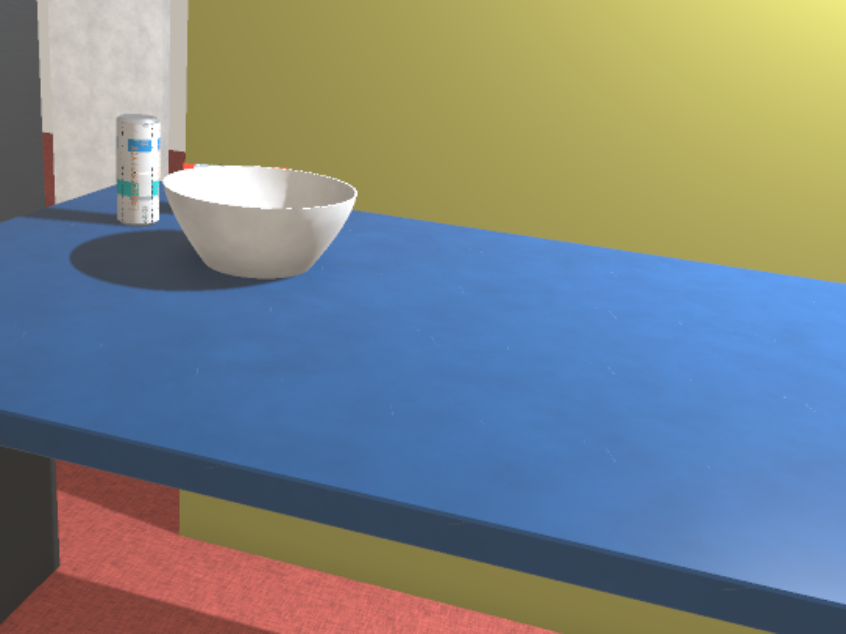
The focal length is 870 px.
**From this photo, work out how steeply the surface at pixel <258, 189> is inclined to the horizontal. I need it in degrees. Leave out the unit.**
67

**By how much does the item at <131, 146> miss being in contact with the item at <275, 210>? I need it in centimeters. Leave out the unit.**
8.0

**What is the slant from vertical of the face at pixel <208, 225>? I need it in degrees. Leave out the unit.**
24

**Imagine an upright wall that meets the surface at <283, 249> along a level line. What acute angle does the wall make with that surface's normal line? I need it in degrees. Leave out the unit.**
60

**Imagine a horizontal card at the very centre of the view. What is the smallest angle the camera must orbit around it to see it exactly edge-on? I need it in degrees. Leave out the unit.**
20

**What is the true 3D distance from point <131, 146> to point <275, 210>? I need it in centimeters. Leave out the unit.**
28.7

